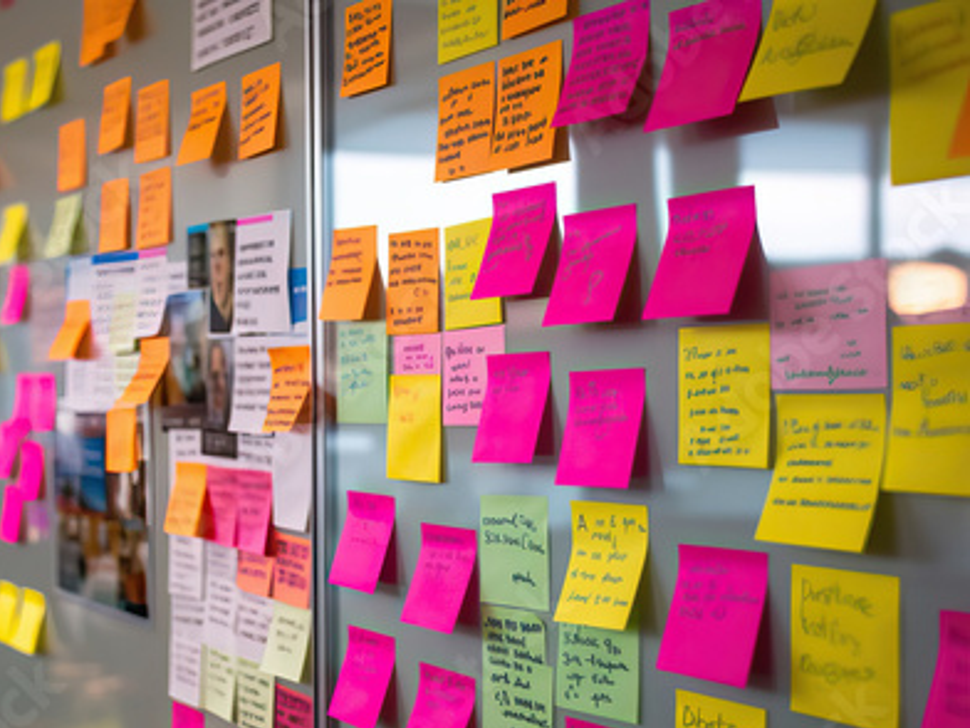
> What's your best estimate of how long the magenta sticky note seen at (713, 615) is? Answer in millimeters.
68 mm.
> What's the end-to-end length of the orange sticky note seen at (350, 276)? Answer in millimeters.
60 mm.
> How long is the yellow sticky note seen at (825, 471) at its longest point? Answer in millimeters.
75 mm.
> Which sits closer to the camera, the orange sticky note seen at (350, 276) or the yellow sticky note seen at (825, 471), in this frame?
The yellow sticky note.
